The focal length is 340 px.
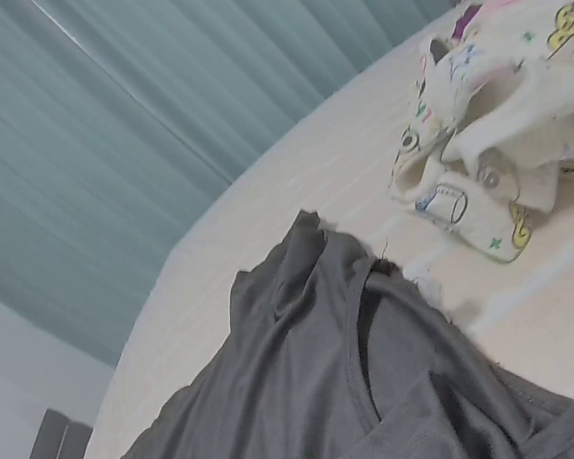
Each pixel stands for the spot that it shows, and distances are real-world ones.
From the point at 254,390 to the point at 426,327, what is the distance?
162 mm

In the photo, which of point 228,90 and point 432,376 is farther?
point 228,90

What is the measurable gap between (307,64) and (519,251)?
155.7 centimetres

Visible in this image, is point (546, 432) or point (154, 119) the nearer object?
point (546, 432)

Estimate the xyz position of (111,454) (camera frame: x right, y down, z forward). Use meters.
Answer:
(-0.361, 0.376, 0.554)

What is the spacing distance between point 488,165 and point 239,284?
341 millimetres

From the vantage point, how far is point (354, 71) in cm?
154.1

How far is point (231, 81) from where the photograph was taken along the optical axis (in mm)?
1596

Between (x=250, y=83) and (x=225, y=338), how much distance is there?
1.41 m

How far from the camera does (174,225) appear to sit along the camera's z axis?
6.407 ft

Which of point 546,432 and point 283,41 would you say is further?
point 283,41

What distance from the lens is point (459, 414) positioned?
12.0 cm

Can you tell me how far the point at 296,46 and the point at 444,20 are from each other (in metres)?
0.68

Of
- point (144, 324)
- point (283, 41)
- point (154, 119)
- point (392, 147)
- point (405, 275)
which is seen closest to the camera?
point (405, 275)

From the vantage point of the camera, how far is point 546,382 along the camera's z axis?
4.28 inches

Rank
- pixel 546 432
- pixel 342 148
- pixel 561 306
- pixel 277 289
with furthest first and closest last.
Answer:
pixel 342 148 > pixel 277 289 > pixel 561 306 > pixel 546 432

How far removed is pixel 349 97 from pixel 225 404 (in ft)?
2.96

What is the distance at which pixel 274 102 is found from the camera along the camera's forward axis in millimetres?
1625

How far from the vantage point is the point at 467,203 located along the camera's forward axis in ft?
0.59

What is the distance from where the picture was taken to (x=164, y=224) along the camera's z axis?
1.95 metres

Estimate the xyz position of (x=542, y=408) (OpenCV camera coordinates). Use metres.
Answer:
(0.099, 0.069, 0.096)

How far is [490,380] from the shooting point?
0.404 feet

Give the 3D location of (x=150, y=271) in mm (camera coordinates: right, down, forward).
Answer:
(-824, 216, 2104)
